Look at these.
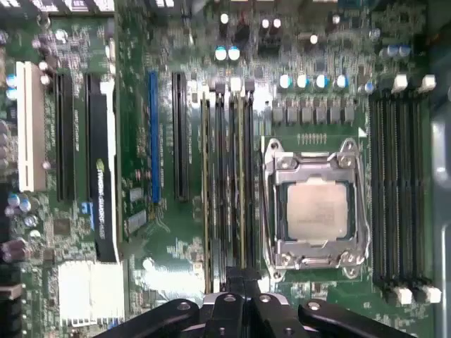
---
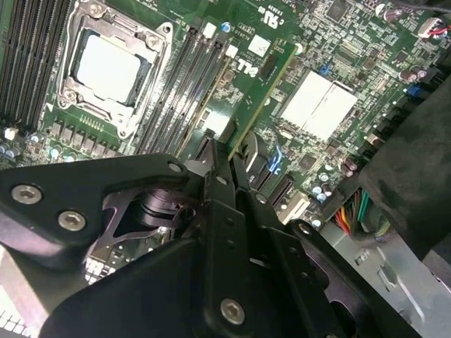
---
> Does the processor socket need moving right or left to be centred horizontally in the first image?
left
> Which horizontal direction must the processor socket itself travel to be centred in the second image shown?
right
